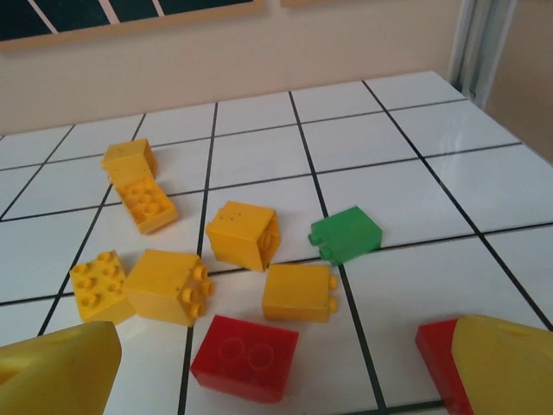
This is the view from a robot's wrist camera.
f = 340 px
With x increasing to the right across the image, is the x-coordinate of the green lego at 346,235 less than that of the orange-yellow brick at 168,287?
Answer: No.
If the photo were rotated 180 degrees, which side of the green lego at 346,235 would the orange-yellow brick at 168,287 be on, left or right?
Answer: Right.
